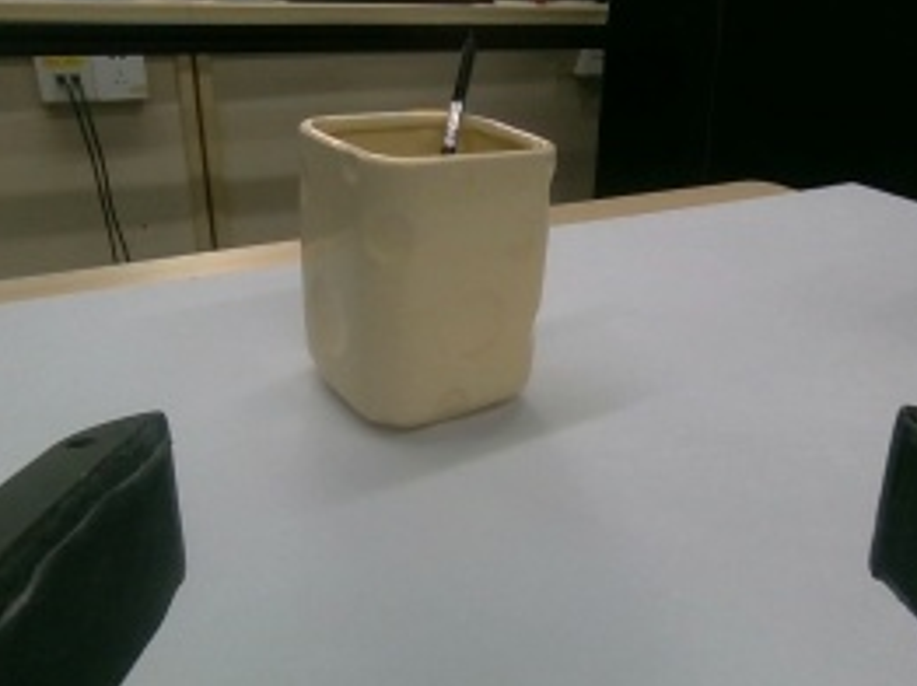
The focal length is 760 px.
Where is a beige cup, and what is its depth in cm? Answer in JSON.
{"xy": [421, 222], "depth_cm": 25.8}
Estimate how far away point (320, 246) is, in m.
0.293
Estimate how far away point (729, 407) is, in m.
0.340
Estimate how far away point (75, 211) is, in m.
1.353
